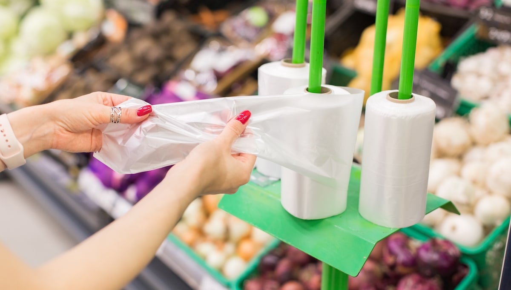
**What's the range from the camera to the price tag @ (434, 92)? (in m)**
About 2.042 m.

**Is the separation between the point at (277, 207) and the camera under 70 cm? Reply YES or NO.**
NO

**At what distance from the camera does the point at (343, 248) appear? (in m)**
Roughly 1.392 m.

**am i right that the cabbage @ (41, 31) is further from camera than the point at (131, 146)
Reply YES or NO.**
YES

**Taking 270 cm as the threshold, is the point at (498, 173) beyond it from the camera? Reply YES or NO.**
NO

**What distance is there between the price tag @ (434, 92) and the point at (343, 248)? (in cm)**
~80.1 cm

